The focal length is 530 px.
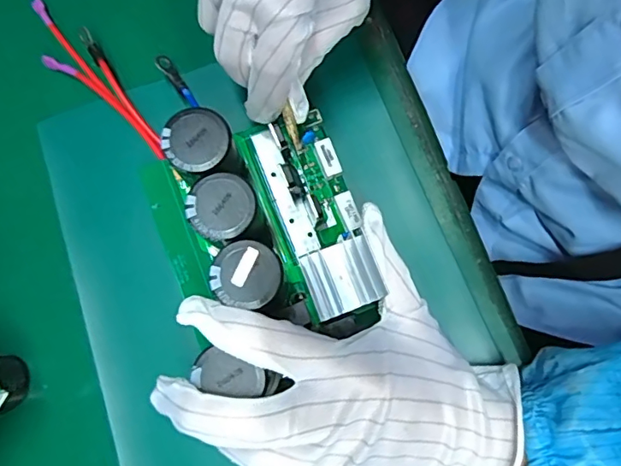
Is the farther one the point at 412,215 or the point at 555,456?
the point at 412,215

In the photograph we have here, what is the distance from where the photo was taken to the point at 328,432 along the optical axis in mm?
232

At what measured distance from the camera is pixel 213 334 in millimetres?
239

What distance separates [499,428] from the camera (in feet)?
0.834

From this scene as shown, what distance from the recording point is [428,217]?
0.320 meters

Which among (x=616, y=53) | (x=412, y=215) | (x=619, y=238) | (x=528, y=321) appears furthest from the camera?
(x=528, y=321)

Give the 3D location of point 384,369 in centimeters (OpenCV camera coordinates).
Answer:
(3.3, 6.2, 23.9)

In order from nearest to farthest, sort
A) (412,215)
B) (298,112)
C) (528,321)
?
(298,112) → (412,215) → (528,321)

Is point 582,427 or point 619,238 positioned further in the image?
point 619,238

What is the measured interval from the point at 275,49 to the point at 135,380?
20.0cm

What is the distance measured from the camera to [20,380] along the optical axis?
306mm

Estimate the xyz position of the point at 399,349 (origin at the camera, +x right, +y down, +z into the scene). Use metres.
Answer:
(0.042, 0.055, 0.250)

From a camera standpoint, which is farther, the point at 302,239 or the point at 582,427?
the point at 302,239

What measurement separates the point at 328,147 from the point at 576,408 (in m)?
0.183

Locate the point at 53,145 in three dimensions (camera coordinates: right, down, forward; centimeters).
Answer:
(-16.6, -5.7, 34.6)

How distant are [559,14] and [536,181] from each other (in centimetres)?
14.1

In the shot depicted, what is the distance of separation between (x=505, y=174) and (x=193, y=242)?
0.236m

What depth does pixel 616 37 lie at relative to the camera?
0.747 feet

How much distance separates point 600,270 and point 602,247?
0.056 ft

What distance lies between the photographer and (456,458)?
0.829ft

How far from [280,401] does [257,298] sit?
0.047 meters

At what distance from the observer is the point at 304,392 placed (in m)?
0.231

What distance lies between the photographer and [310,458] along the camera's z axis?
234 millimetres
